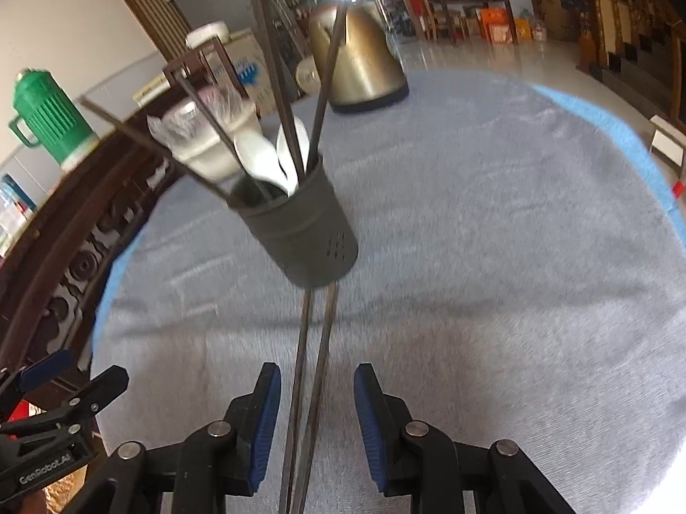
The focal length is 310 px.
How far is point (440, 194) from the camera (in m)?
0.275
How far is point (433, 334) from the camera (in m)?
0.201
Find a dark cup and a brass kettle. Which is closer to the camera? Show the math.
Dark cup: pixel (304, 231), depth ≈ 21.6 cm
Brass kettle: pixel (368, 81), depth ≈ 40.5 cm
Comparison: 21.6 < 40.5
Closer to the camera: dark cup
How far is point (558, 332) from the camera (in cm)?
15.9
